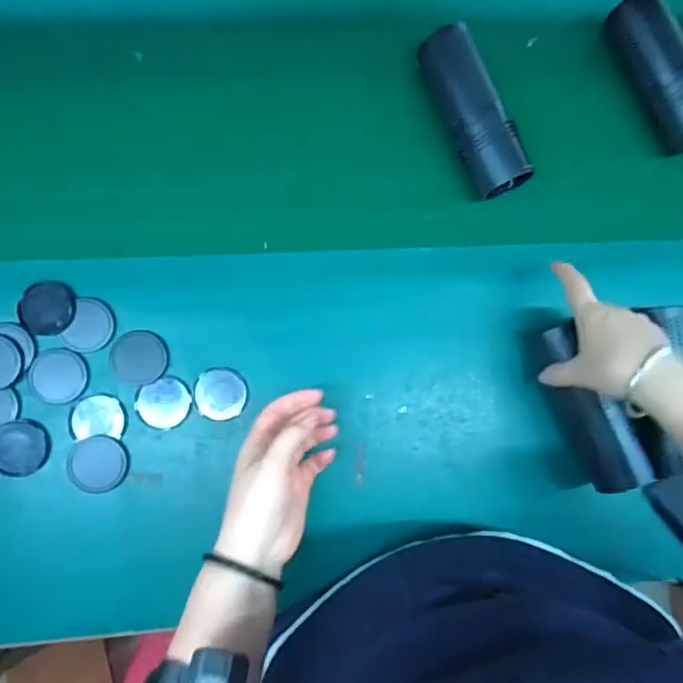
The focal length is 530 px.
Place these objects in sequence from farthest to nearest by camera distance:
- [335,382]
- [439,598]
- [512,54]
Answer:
[512,54] > [335,382] > [439,598]

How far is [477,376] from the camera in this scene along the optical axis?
52.9cm

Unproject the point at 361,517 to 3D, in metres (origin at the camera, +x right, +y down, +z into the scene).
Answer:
(0.019, 0.166, 0.498)

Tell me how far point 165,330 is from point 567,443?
0.41m

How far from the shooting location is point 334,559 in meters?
0.48

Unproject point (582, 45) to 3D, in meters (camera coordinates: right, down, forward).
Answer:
(0.258, -0.316, 0.569)

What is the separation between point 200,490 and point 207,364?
118 millimetres

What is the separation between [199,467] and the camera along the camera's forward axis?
0.50 metres

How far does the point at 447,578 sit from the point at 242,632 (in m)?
0.14

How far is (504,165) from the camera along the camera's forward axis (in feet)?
1.67

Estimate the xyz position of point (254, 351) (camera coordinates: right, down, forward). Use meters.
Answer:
(-0.085, 0.010, 0.523)

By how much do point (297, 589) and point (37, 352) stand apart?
1.063 feet

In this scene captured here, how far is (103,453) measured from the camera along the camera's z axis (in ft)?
1.63

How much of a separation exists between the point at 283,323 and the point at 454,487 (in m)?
0.23

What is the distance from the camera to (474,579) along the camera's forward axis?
0.36 metres

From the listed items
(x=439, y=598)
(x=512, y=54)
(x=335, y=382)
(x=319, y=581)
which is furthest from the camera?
(x=512, y=54)

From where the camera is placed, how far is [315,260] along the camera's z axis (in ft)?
1.80

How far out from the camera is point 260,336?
1.729 ft

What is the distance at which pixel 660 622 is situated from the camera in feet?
1.38

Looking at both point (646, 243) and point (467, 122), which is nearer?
point (467, 122)

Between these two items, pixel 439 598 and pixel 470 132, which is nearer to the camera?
pixel 439 598

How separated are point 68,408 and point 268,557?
25.8 cm

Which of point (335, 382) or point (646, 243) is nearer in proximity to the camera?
point (335, 382)
